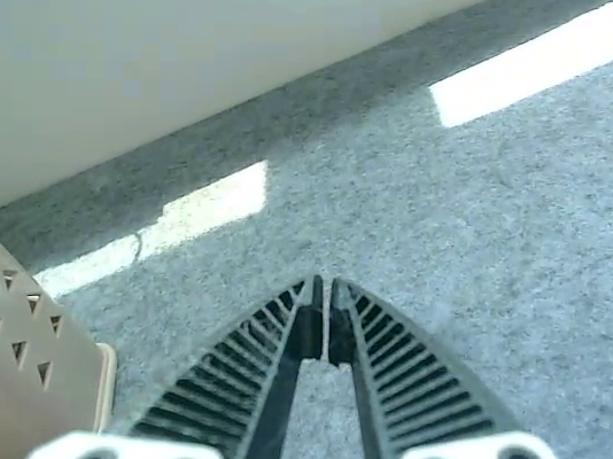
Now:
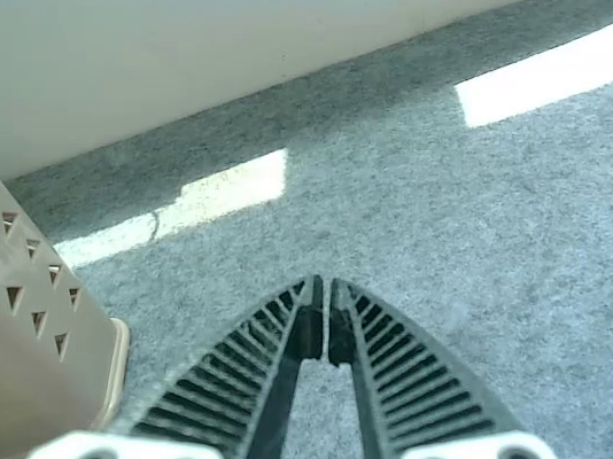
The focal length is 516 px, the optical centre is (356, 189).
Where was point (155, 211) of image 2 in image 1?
[138, 232]
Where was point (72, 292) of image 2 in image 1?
[54, 319]
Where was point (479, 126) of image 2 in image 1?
[454, 126]
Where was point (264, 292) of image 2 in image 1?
[249, 305]
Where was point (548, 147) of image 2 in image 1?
[522, 141]
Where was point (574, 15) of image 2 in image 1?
[542, 9]
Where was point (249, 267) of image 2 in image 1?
[233, 282]
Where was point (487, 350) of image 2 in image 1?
[471, 347]
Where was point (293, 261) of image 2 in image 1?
[276, 272]
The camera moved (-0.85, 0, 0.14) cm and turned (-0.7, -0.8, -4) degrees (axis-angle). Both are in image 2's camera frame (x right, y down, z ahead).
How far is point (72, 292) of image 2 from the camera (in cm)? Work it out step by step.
In image 1: (54, 319)
Lens distortion: small
Corrected for the turn = (54, 319) rotated by (0.7, 0.8, 4) degrees = (56, 290)
Disparity in x = 56 - 72 = -16 px
Pixels from centre = 56 - 356 = -300 px
Depth = (focal length · move right - pixels from centre · move ahead) / disparity = (516 · (-0.85) - (-300) · 0.14) / (-16) = (-438.6 - (-42)) / (-16) = -396.6 / (-16) = 24.8 cm
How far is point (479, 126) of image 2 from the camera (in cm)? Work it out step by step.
In image 1: (454, 126)
Lens distortion: small
Corrected for the turn = (454, 126) rotated by (0.7, 0.8, 4) degrees = (466, 127)
Disparity in x = 466 - 479 = -13 px
Pixels from centre = 466 - 356 = 110 px
Depth = (focal length · move right - pixels from centre · move ahead) / disparity = (516 · (-0.85) - 110 · 0.14) / (-13) = (-438.6 - 15.4) / (-13) = -454 / (-13) = 34.9 cm
